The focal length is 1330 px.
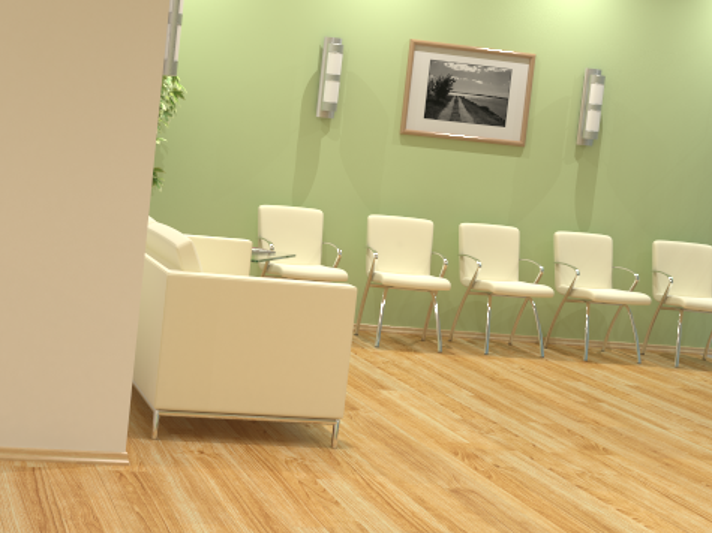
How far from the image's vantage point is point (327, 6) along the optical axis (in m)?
9.57

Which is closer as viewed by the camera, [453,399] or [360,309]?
[453,399]

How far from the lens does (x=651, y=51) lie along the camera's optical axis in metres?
10.4

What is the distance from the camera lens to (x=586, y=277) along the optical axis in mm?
10223

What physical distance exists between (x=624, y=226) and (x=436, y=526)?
5.91 metres

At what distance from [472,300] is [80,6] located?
565cm

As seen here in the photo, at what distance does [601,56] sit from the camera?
1029cm

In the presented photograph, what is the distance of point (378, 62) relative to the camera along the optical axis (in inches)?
383

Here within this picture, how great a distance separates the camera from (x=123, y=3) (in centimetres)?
509

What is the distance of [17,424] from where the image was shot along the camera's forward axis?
16.9ft

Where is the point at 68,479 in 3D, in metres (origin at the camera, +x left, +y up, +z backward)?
(1.09, -0.81, -4.99)

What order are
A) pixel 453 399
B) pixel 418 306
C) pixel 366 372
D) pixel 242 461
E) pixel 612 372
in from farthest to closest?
pixel 418 306, pixel 612 372, pixel 366 372, pixel 453 399, pixel 242 461

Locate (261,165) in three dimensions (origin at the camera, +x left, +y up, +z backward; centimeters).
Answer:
(68, 73, -956)

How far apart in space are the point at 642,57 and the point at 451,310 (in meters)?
2.43

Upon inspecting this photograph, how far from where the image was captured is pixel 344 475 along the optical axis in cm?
560

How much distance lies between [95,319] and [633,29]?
250 inches

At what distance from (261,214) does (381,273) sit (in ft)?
3.10

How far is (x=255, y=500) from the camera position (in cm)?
505

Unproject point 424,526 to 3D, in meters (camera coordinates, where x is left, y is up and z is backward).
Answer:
(-0.25, -0.96, -5.00)

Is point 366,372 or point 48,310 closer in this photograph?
point 48,310

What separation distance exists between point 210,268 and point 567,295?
324cm

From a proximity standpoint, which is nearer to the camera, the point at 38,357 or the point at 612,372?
the point at 38,357

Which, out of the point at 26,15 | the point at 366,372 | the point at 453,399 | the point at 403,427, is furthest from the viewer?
the point at 366,372
